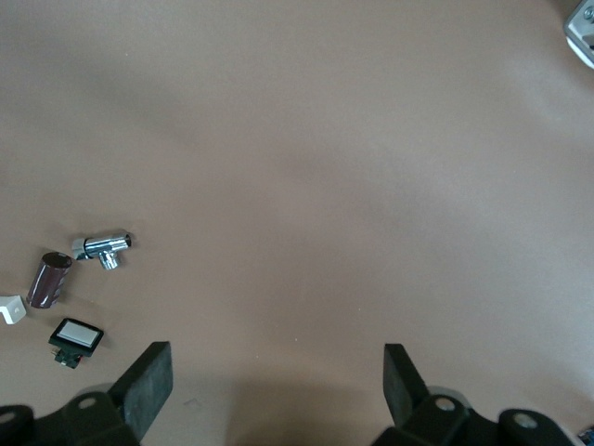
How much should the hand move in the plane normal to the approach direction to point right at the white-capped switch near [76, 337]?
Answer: Move 0.259 m left and 0.094 m down.
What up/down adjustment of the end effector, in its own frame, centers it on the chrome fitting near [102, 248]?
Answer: It's 0.018 m up.
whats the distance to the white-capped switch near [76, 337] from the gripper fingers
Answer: 0.377 m from the fingertips.
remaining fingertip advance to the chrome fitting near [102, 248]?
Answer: The chrome fitting near [102, 248]: 0.233 m.
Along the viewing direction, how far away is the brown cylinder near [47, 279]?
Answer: 0.396 m or so.
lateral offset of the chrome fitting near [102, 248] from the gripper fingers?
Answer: Best guess: 0.209 m left.
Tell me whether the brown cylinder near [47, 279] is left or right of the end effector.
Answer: That's left.
